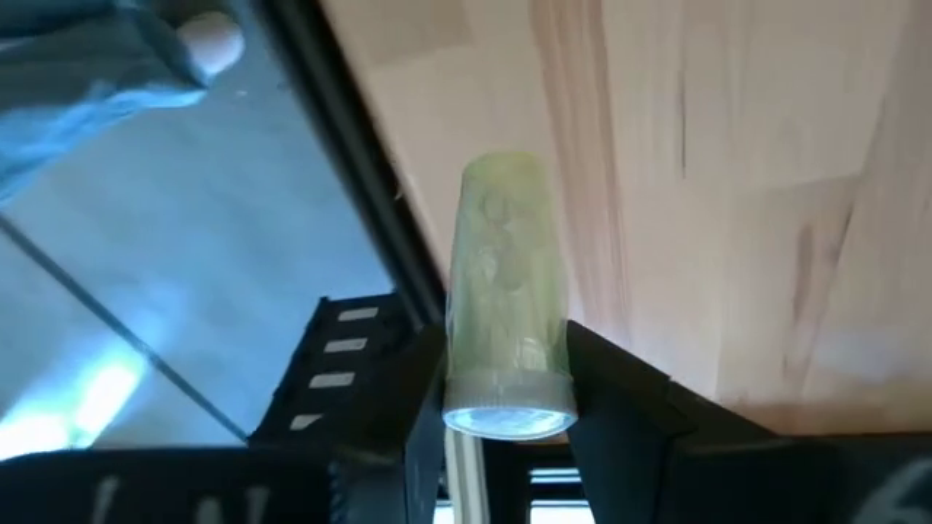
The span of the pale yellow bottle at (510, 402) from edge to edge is twenty-four millimetres.
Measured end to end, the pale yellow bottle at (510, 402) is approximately sixty-five millimetres.
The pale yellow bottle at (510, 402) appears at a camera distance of eighty-four millimetres.
